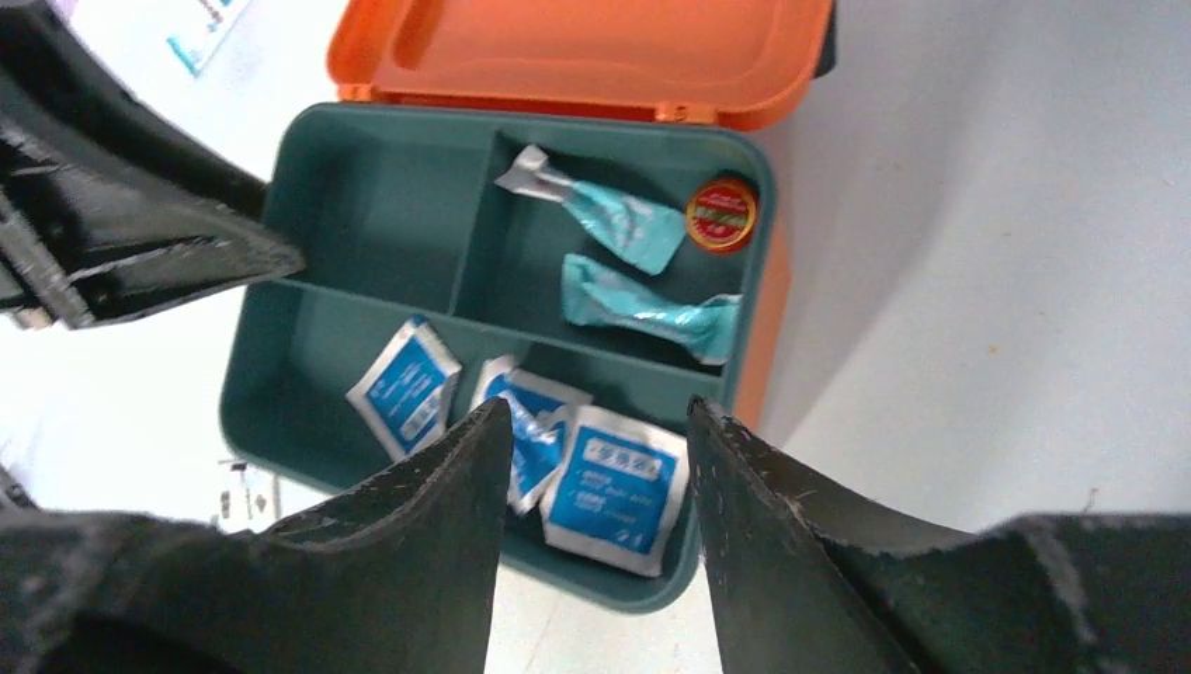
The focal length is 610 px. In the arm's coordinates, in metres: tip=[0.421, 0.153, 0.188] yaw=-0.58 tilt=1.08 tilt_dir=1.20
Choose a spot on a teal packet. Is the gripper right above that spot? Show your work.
Teal packet: at (638, 228)
Where the gripper would land: (667, 416)
Offset right in the picture ≈ -0.007 m
Offset up in the picture ≈ 0.066 m
Picture right, in the arm's axes = (cos(yaw), sin(yaw)) = (cos(-0.58), sin(-0.58)) = (0.836, -0.548)
Picture up, in the arm's axes = (-sin(yaw), cos(yaw)) = (0.548, 0.836)
Move = offset right · picture right + offset up · picture up = -0.007 · (0.836, -0.548) + 0.066 · (0.548, 0.836) = (0.030, 0.059) m
Target = tip + move = (0.421, 0.153) + (0.030, 0.059) = (0.451, 0.212) m
Length of the move = √(0.030² + 0.059²) = 0.066 m
Lined up (within 0.02 m)? 0.066 ≥ 0.02, so no
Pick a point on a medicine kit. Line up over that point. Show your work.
Medicine kit: at (563, 98)
Where the gripper would land: (667, 416)
Offset right in the picture ≈ -0.033 m
Offset up in the picture ≈ 0.118 m
Picture right, in the arm's axes = (cos(yaw), sin(yaw)) = (cos(-0.58), sin(-0.58)) = (0.836, -0.548)
Picture up, in the arm's axes = (-sin(yaw), cos(yaw)) = (0.548, 0.836)
Move = offset right · picture right + offset up · picture up = -0.033 · (0.836, -0.548) + 0.118 · (0.548, 0.836) = (0.037, 0.117) m
Target = tip + move = (0.421, 0.153) + (0.037, 0.117) = (0.458, 0.270) m
Length of the move = √(0.037² + 0.117²) = 0.123 m
Lined up to begin with (within 0.02 m)? 0.123 ≥ 0.02, so no
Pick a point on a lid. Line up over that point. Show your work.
Lid: at (705, 62)
Where the gripper would land: (667, 416)
Offset right in the picture ≈ 0.018 m
Offset up in the picture ≈ 0.128 m
Picture right, in the arm's axes = (cos(yaw), sin(yaw)) = (cos(-0.58), sin(-0.58)) = (0.836, -0.548)
Picture up, in the arm's axes = (-sin(yaw), cos(yaw)) = (0.548, 0.836)
Move = offset right · picture right + offset up · picture up = 0.018 · (0.836, -0.548) + 0.128 · (0.548, 0.836) = (0.085, 0.097) m
Target = tip + move = (0.421, 0.153) + (0.085, 0.097) = (0.506, 0.250) m
Length of the move = √(0.085² + 0.097²) = 0.129 m
Lined up to begin with (within 0.02 m)? 0.129 ≥ 0.02, so no
